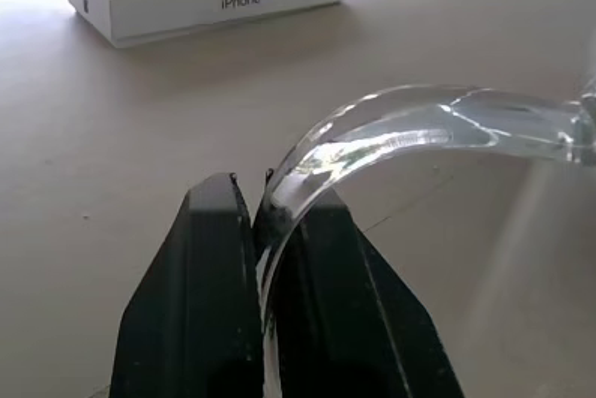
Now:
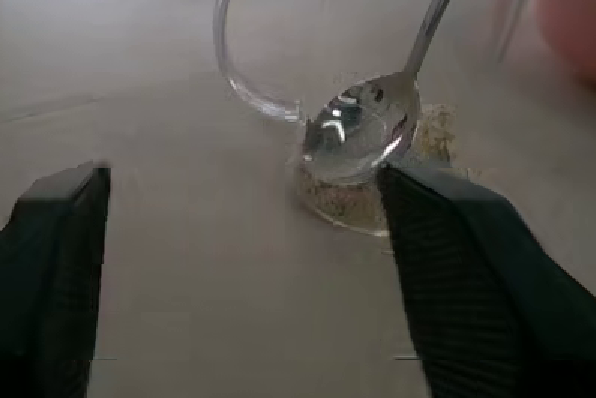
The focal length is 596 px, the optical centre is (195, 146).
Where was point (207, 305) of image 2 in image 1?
out of view
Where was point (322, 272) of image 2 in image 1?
out of view
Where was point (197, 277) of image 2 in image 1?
out of view
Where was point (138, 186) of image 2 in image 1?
out of view
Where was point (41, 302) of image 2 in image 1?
on the gripper
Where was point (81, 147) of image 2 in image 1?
out of view
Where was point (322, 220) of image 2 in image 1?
out of view
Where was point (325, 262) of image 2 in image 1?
out of view
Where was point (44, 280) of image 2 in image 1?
on the gripper
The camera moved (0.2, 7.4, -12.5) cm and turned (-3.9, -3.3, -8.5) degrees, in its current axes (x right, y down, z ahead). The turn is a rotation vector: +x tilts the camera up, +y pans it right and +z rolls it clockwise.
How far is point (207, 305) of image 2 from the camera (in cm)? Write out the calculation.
Match in image 1: out of view, so can't triangulate
Depth by eye ≈ 15.8 cm
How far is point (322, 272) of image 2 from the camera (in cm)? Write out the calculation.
Match in image 1: out of view, so can't triangulate
Depth by eye ≈ 17.2 cm
